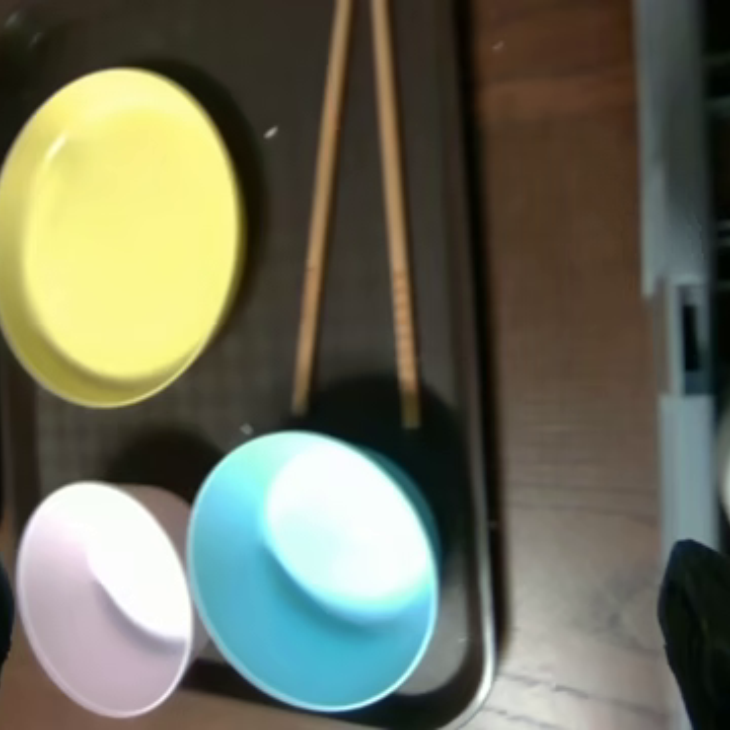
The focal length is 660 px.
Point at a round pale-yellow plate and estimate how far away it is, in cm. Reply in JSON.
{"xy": [114, 252], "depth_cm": 38.1}
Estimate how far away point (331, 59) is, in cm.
31.7
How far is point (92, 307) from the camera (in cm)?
39.0
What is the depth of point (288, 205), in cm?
33.1
